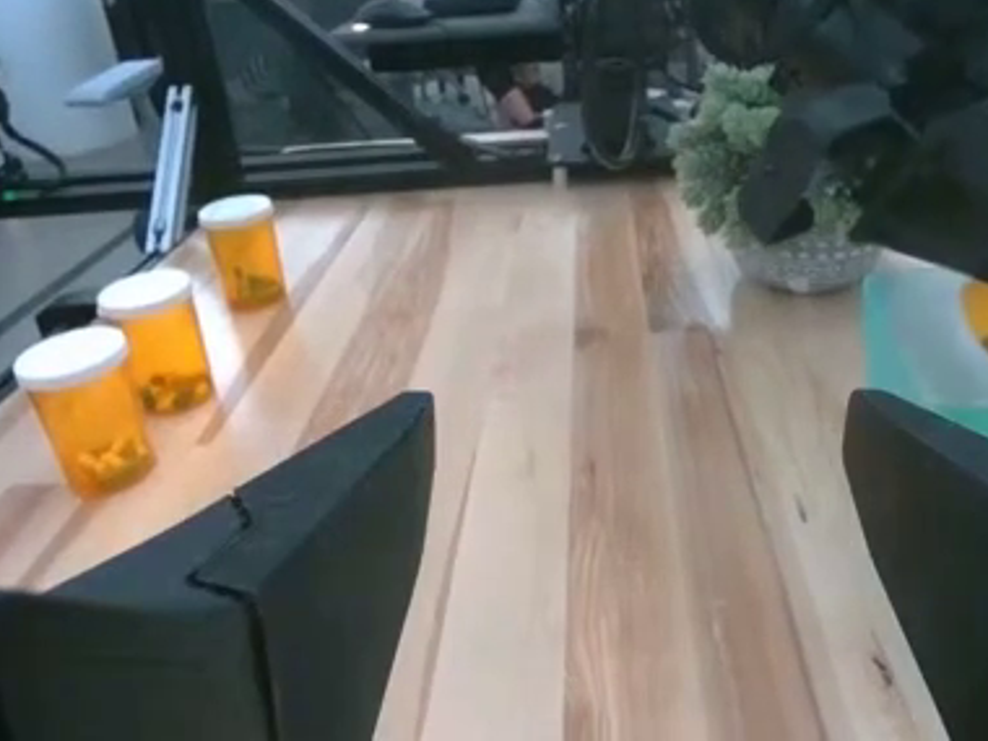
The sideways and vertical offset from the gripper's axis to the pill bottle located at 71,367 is 8.5 inches left and 4.1 inches down.
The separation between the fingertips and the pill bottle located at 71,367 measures 12.9 inches.
